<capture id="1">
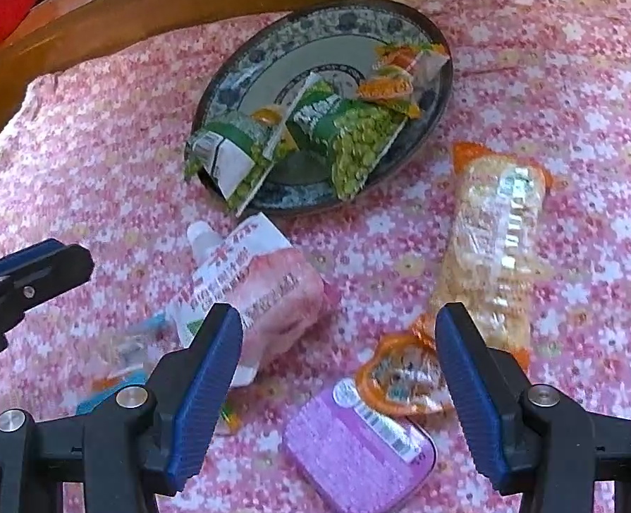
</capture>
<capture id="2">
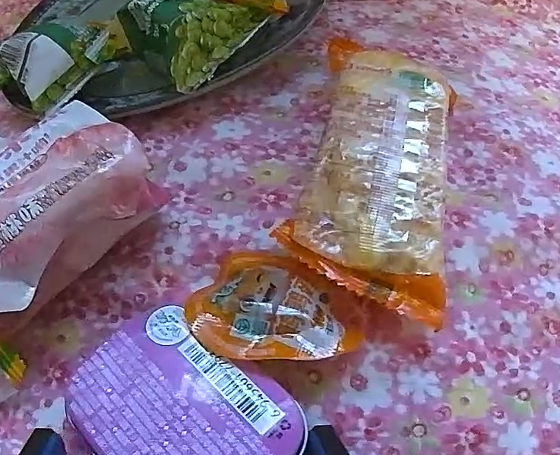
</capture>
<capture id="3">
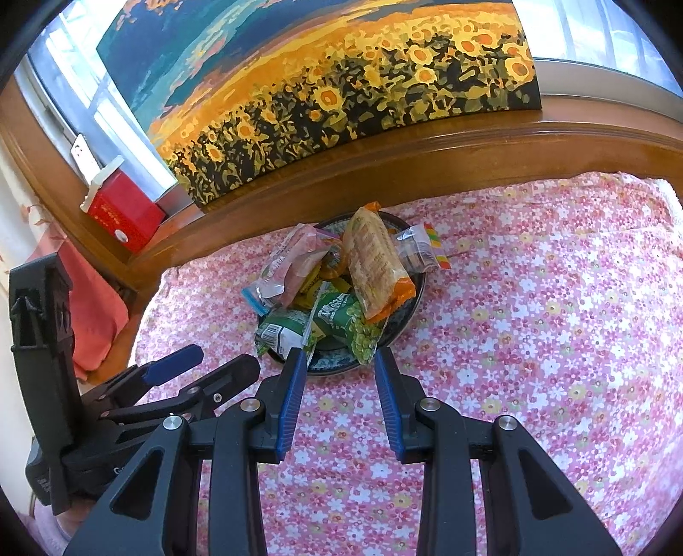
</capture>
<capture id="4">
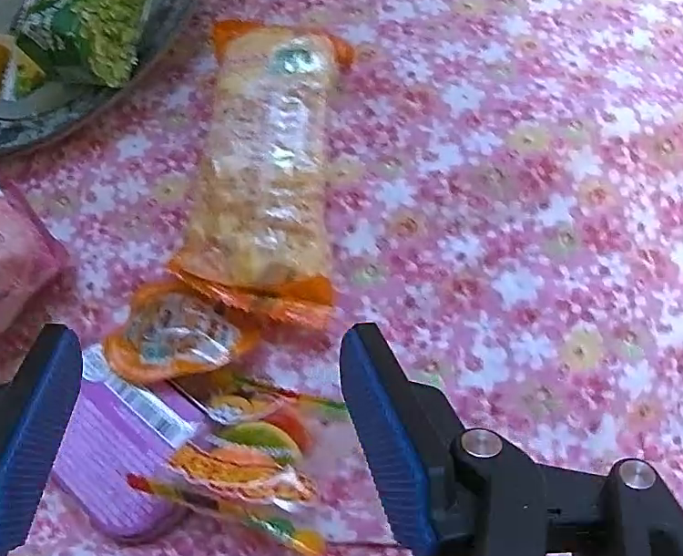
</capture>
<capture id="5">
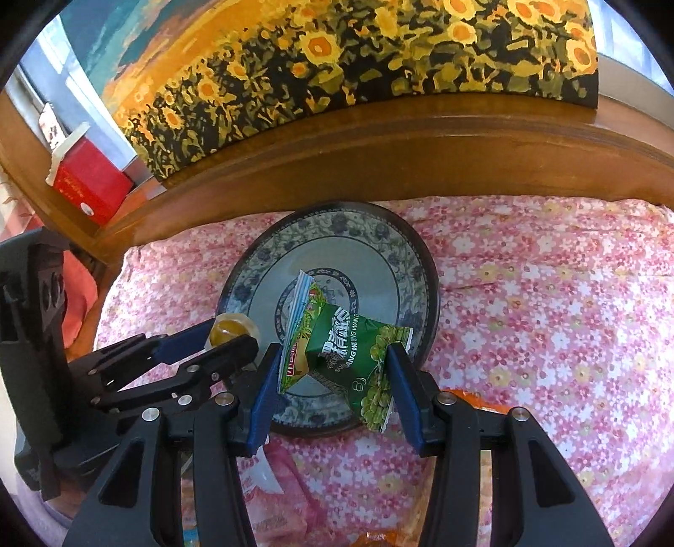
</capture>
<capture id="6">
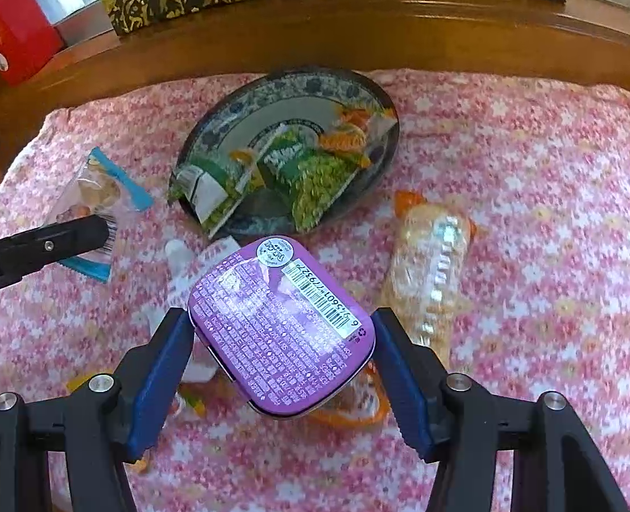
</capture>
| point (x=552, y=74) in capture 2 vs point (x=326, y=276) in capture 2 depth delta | 7 centimeters |
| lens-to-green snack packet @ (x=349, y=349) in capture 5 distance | 11 centimeters |
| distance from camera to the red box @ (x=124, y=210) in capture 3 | 42 centimeters |
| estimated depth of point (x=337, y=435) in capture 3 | 17 centimeters |
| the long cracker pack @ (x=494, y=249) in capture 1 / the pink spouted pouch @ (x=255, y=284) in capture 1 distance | 10 centimeters |
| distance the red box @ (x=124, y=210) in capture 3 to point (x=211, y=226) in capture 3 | 32 centimeters |
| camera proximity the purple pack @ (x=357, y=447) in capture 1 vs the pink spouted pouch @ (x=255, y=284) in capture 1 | the purple pack |
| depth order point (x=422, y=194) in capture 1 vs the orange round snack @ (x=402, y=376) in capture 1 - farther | point (x=422, y=194) in capture 1 |
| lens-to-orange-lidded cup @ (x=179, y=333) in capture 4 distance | 16 centimeters |
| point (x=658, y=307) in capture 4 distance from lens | 15 centimeters |
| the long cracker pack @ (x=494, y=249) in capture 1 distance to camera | 17 centimeters |
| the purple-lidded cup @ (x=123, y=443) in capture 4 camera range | 15 centimeters |
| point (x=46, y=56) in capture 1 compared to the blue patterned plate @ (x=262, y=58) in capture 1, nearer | the blue patterned plate @ (x=262, y=58) in capture 1 |
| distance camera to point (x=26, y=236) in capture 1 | 32 centimeters |
